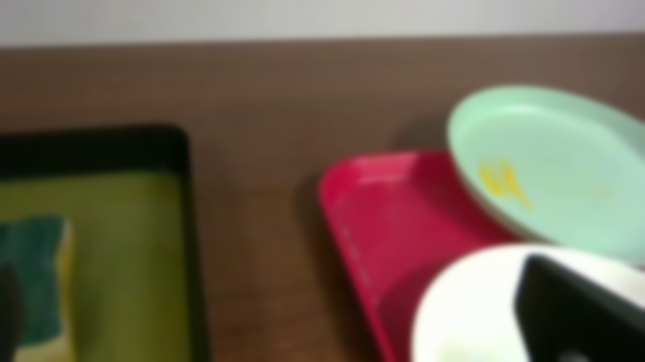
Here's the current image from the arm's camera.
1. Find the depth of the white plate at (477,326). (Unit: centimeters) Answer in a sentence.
The camera is separated from the white plate at (477,326) by 28.0 centimetres.
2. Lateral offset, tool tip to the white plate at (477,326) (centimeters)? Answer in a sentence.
In the left-right direction, the white plate at (477,326) is displaced from the claw by 11.4 centimetres right.
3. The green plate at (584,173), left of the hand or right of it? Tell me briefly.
The green plate at (584,173) lies to the gripper's right.
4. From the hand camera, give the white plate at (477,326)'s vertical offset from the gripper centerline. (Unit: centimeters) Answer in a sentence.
Relative to where the jaws point in the wrist view, the white plate at (477,326) is 15.9 centimetres down.
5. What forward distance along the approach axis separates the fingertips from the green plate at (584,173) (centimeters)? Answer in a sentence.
Measured along the approach axis, the fingertips are short of the green plate at (584,173) by 26.7 centimetres.
